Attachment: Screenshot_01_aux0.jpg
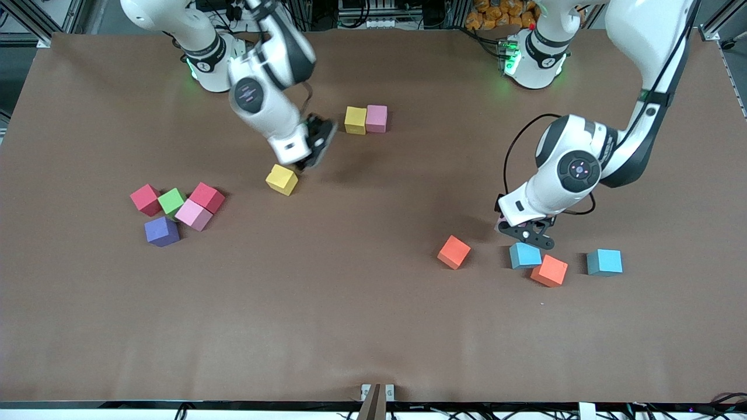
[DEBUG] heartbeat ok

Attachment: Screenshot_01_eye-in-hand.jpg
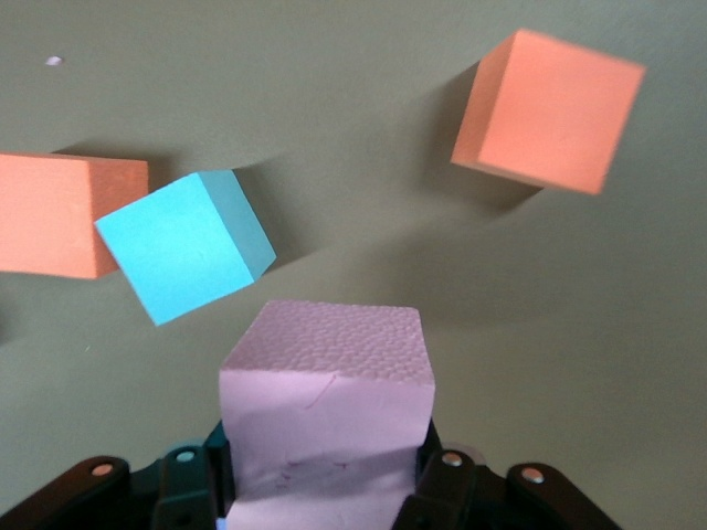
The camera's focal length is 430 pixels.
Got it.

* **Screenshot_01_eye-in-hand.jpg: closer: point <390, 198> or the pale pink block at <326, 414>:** The pale pink block at <326, 414>
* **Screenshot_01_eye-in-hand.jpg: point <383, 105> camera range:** 25.3cm
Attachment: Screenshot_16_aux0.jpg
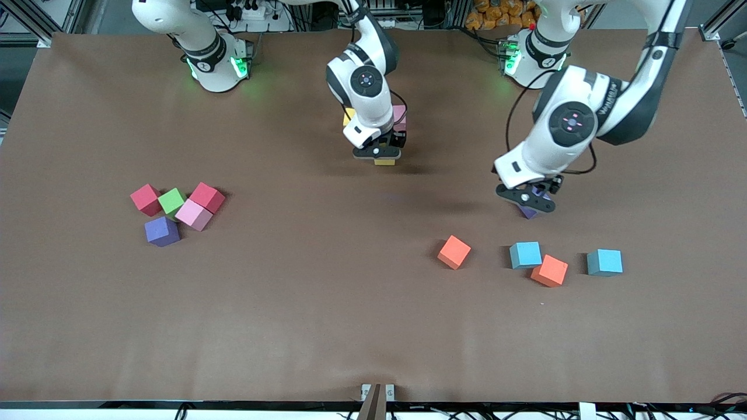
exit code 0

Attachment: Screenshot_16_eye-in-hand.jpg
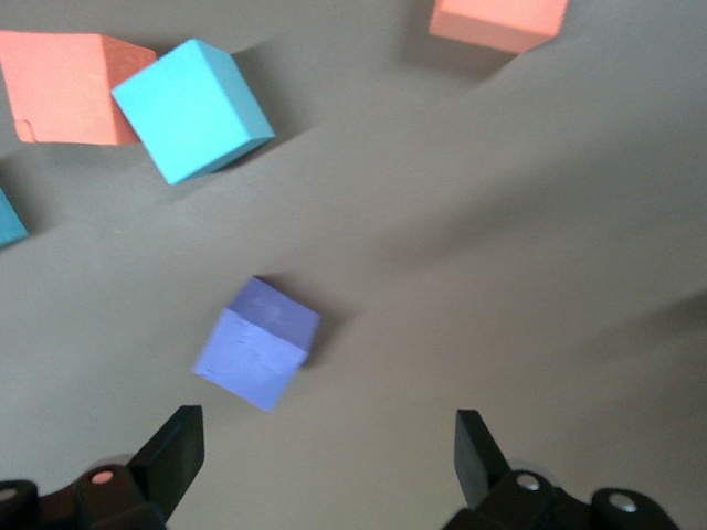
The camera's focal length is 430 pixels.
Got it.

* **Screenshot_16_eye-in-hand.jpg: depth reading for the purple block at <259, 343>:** 29.1cm
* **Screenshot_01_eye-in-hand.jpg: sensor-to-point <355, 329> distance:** 15.3cm
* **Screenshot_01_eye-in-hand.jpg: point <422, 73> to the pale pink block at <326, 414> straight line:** 20.6cm
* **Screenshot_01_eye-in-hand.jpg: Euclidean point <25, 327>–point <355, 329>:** 26.2cm
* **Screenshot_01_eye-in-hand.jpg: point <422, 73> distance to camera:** 24.9cm
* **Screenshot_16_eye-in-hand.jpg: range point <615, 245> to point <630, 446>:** 18.5cm
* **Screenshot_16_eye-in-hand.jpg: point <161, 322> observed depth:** 35.7cm
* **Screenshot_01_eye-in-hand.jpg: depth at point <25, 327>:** 28.8cm
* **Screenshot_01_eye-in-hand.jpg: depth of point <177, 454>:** 11.4cm
